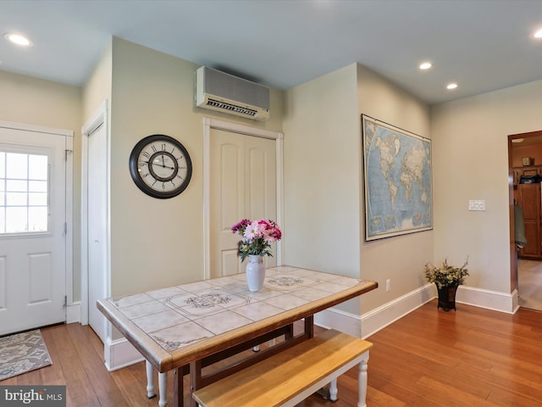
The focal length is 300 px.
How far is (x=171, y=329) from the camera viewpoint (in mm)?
1285

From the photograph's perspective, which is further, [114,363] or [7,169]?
[7,169]

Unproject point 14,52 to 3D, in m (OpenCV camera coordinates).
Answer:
(-2.16, -1.26, 2.55)

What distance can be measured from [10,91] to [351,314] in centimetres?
388

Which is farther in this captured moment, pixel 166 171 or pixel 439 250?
pixel 439 250

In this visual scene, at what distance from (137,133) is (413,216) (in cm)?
306

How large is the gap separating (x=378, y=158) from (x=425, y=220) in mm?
1319

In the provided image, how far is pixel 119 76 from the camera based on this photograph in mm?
2369

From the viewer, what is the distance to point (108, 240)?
2.32 meters

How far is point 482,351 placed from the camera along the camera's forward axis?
252 centimetres

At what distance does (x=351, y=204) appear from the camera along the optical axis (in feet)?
9.37

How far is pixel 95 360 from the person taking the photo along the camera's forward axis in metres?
2.39

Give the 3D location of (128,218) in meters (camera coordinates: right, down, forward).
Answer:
(-1.12, 0.12, 2.38)

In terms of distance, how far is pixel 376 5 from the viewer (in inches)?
79.0

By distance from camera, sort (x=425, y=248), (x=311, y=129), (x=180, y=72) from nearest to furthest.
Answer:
(x=180, y=72), (x=311, y=129), (x=425, y=248)

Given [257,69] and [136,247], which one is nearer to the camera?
[136,247]

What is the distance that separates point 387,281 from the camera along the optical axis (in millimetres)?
3141

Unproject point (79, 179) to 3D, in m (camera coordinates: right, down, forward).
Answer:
(-2.08, -0.26, 3.28)

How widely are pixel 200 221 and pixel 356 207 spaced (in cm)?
145

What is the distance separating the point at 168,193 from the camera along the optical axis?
2564 mm

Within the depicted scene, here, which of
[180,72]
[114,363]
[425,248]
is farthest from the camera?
[425,248]

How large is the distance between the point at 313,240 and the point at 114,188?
1.94 metres

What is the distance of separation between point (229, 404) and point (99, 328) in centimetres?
209
